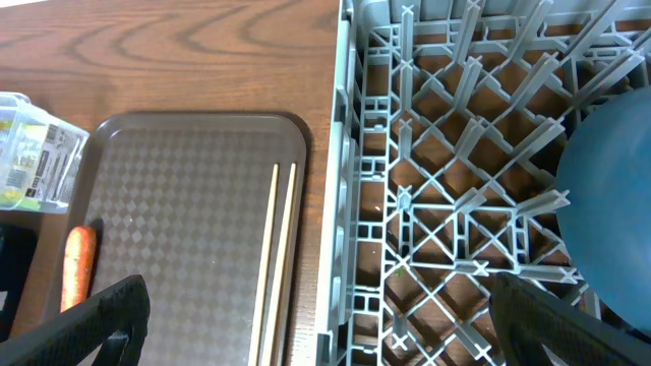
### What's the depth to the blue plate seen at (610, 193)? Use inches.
That's 8.6 inches.

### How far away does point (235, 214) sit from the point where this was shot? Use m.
About 0.372 meters.

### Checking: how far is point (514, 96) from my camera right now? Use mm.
I'd estimate 312 millimeters.

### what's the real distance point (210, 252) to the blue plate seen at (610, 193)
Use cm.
Estimated: 35.9 centimeters.

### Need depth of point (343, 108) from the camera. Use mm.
About 278 millimeters.

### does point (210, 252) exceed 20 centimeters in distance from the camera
Yes.

